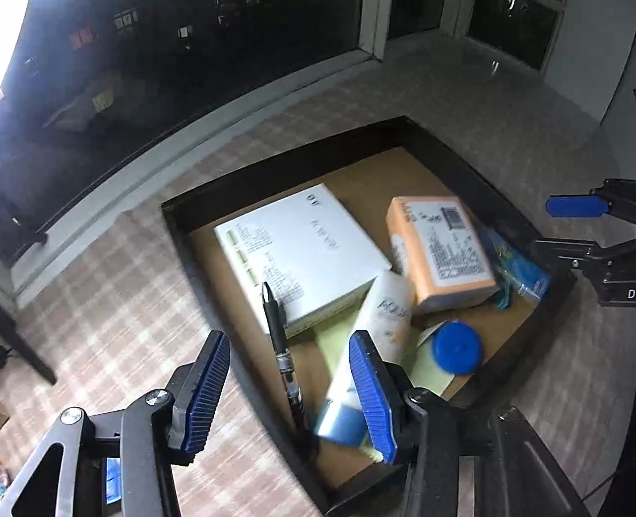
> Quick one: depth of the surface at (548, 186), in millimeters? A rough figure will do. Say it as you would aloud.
four hundred sixteen millimetres
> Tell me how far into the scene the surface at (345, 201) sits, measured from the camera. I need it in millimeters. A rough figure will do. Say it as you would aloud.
three hundred fifty-two millimetres
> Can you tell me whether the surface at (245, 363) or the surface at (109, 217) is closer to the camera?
the surface at (245, 363)
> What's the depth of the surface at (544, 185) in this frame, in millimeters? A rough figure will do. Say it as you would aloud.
four hundred seventeen millimetres
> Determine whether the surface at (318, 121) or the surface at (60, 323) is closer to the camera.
the surface at (60, 323)
